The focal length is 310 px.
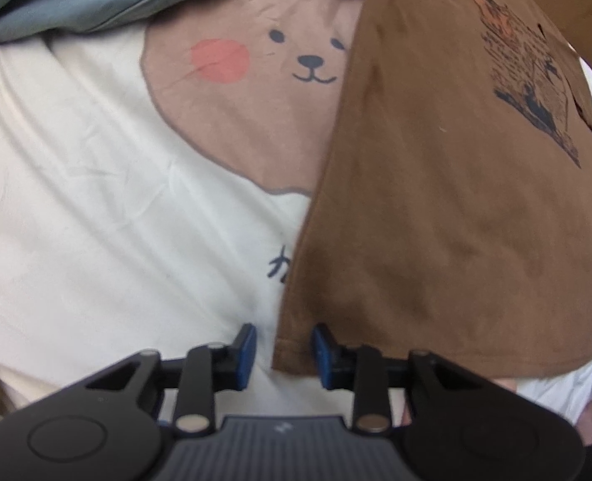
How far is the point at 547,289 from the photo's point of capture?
195 millimetres

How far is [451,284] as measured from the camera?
0.565ft

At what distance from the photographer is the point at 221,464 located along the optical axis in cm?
4.3

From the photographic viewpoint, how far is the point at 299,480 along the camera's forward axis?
40mm

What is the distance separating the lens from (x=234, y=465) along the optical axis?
0.140 ft
